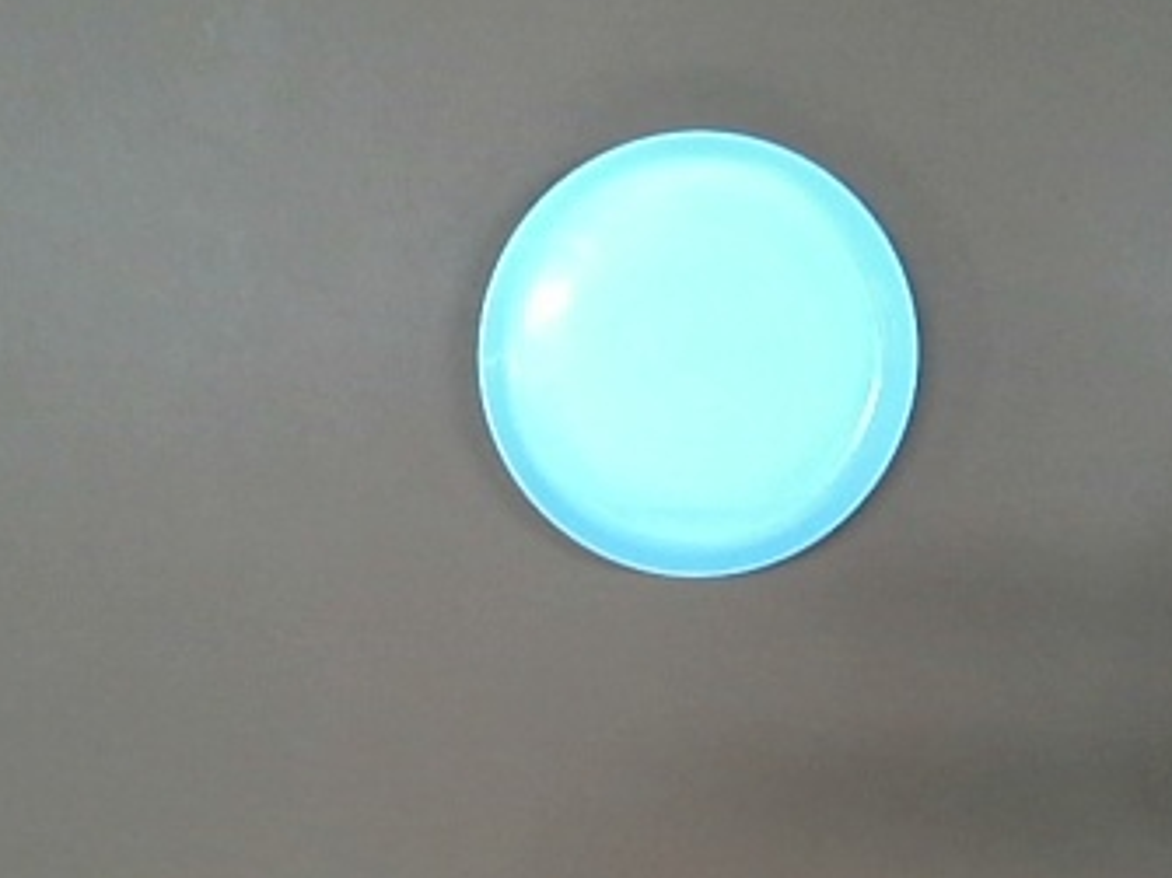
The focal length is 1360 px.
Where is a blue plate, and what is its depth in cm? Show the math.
Position in the image: (694, 313)
Opposite edges: (699, 134), (699, 575)
Size in the image = 575 - 134 = 441 px
Actual size ≈ 18.5 cm
Depth = focal length × actual size / size in the image = 1360 × 18.5 / 441 = 57.1 cm
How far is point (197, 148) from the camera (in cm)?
57.8
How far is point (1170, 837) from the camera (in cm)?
62.6
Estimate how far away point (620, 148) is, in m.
0.564
